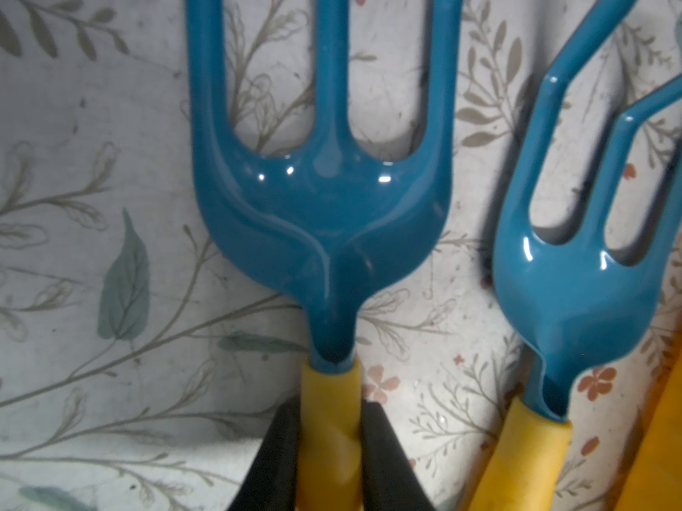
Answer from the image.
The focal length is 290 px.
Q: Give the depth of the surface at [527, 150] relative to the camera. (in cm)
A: 9.2 centimeters.
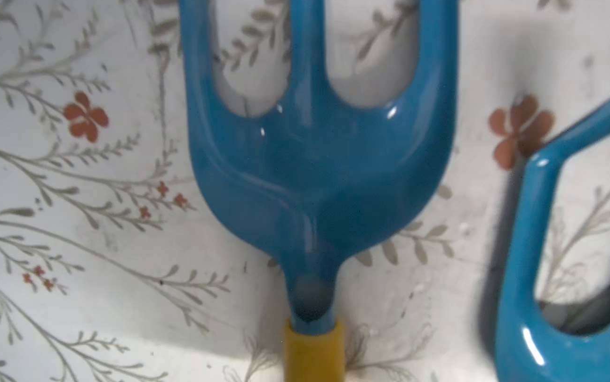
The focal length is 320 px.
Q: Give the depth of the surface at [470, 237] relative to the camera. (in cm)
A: 9.1 centimeters.
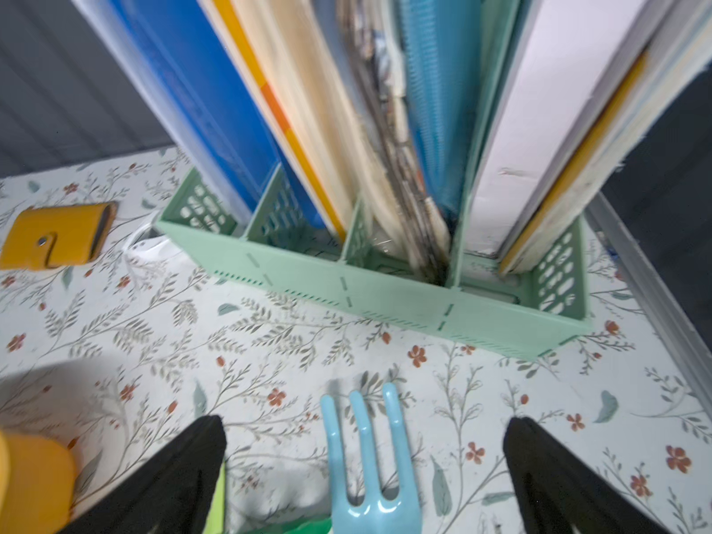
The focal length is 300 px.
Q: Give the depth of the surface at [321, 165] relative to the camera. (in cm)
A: 23.2 centimeters.
